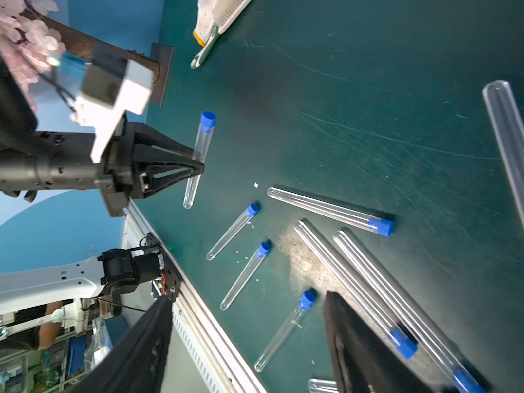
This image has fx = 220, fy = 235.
Please report the left/right offset of the tube seen at column 259, row 254 from the gripper. Report lengths in m. Answer: right: 0.022
The gripper must shift which way to line up with the small blue stopper seen at column 384, row 225, left or right? Answer: right
How far is the small blue stopper seen at column 384, row 225 beyond where the jaws currently end, along the gripper axis? Report lengths in m. Digits only. Answer: 0.119
Question for the scene: gripper goes 0.08 meters ahead in its facing direction — is the tube seen at column 259, row 254 still beyond it? Answer: yes
